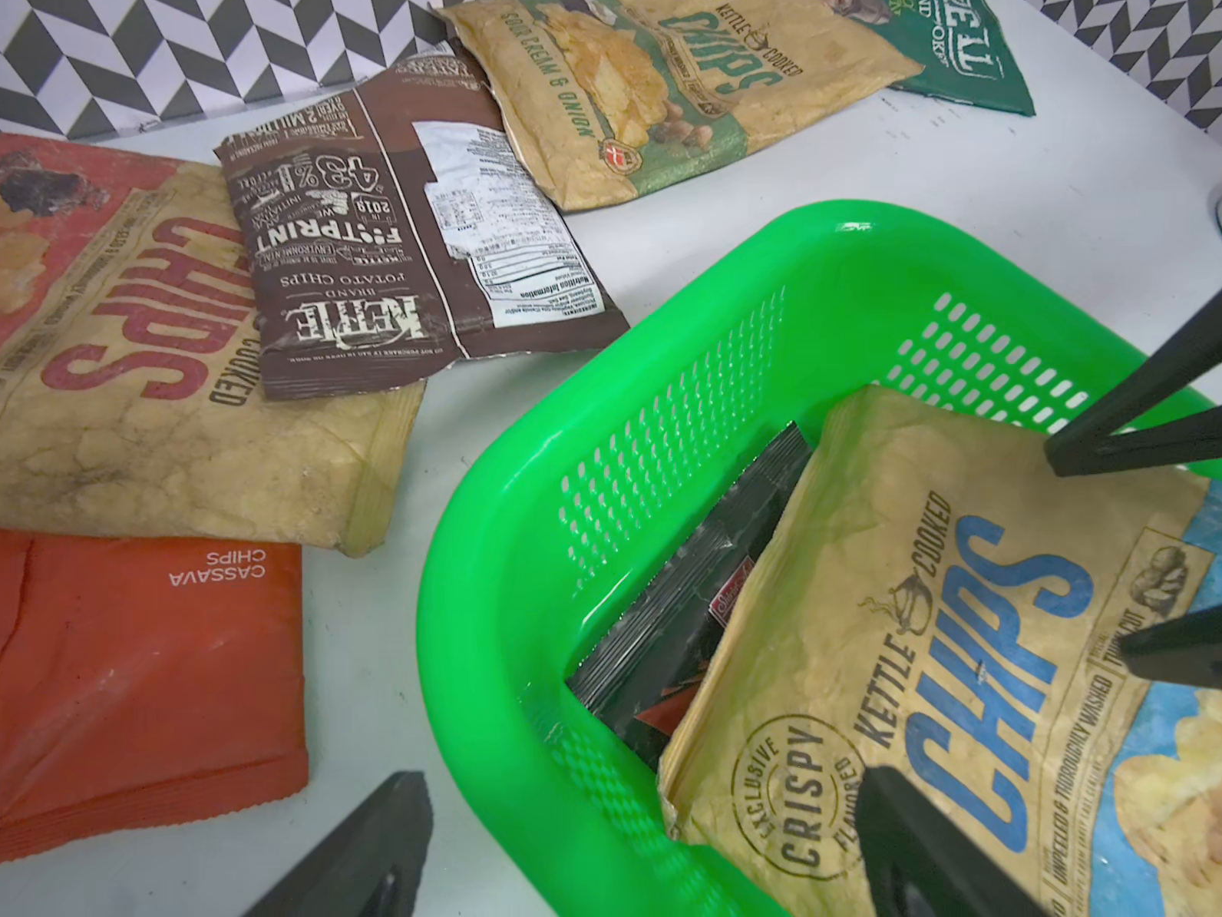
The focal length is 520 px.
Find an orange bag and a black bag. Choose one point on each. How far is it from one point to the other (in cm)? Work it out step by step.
Orange bag: at (77, 674), depth ≈ 17.1 cm
Black bag: at (700, 600), depth ≈ 22.6 cm
Gap across the image ≈ 21.7 cm
Depth gap = 22.6 - 17.1 = 5.5 cm
Total distance = sqrt(gap across the image^2 + depth gap^2) = sqrt(21.7^2 + 5.5^2) = 22.4 cm
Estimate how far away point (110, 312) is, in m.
0.21
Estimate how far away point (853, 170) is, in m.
0.39
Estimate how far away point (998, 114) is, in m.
0.45
